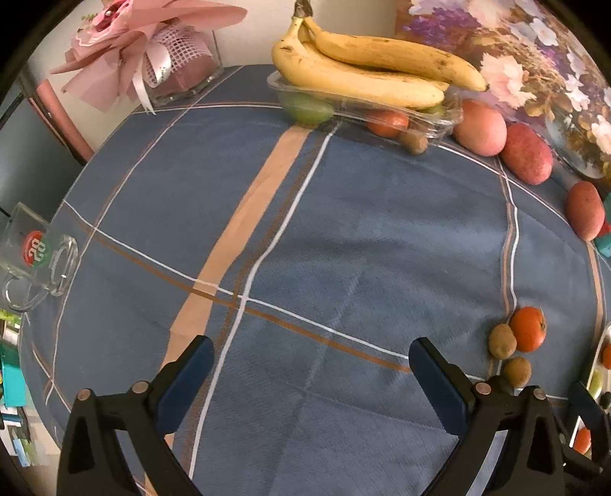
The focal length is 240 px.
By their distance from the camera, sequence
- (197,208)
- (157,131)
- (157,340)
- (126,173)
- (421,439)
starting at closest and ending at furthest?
(421,439), (157,340), (197,208), (126,173), (157,131)

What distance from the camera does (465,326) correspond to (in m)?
0.137

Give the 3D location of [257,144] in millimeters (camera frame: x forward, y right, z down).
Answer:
(209, -51, -125)

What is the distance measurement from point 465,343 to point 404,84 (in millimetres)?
214

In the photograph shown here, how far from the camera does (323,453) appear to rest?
115mm

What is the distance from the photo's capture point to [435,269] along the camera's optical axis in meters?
0.152

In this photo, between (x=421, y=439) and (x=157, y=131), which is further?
(x=157, y=131)

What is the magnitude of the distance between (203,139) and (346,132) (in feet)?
0.526

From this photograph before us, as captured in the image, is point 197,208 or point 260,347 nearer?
point 260,347

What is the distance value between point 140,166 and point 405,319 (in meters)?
0.332

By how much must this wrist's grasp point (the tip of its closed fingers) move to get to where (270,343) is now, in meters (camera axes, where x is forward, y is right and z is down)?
(0.012, -0.024, 0.014)

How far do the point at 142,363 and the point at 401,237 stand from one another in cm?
22.4

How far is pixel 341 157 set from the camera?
0.637 ft

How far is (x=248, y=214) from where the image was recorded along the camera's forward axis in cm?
17.8

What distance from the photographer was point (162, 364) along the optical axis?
139 millimetres

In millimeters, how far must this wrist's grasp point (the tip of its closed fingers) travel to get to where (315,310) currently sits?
19

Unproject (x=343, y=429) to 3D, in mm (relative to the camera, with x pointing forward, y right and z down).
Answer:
(121, 22, 102)

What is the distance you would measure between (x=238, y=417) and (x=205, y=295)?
89 millimetres

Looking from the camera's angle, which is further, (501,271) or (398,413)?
(501,271)

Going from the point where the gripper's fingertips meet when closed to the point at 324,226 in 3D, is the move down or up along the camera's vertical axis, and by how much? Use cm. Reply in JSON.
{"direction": "up", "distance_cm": 6.5}

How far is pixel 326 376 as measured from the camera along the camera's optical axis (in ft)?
0.440

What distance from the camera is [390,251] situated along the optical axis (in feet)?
0.522

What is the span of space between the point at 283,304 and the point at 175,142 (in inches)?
9.78

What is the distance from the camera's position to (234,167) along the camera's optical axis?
199mm

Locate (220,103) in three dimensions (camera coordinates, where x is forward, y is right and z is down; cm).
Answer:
(25.3, -12.4, -23.0)

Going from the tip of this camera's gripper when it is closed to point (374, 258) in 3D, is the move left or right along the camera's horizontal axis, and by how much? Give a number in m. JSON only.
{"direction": "right", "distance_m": 0.046}

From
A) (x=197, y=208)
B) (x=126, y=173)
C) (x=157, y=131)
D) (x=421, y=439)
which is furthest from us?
(x=157, y=131)
